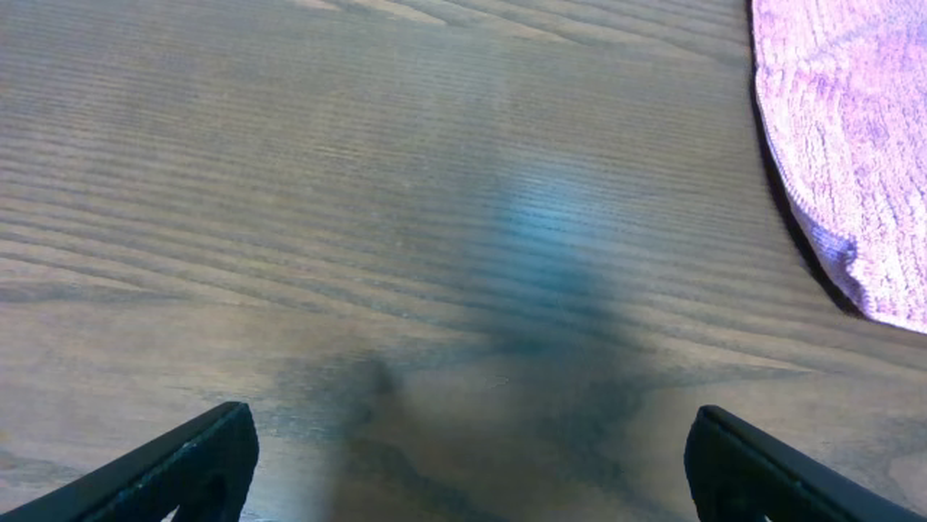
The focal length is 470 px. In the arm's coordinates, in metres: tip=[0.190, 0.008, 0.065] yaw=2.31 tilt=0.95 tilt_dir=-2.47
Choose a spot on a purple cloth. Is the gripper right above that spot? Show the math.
Purple cloth: at (842, 48)
Where the gripper would land: (444, 462)
Gap right in the image ≈ 0.239 m
Gap up in the image ≈ 0.238 m
Image right, in the arm's axes = (cos(yaw), sin(yaw)) = (cos(2.31), sin(2.31)) = (-0.674, 0.739)
Image up, in the arm's axes = (-sin(yaw), cos(yaw)) = (-0.739, -0.674)
Move = gap right · image right + gap up · image up = 0.239 · (-0.674, 0.739) + 0.238 · (-0.739, -0.674) = (-0.337, 0.016) m
New position = tip + move = (0.190, 0.008) + (-0.337, 0.016) = (-0.147, 0.024) m
Length of the move = √((-0.337)² + 0.016²) = 0.337 m
Lined up (within 0.02 m)? 0.337 ≥ 0.02, so no
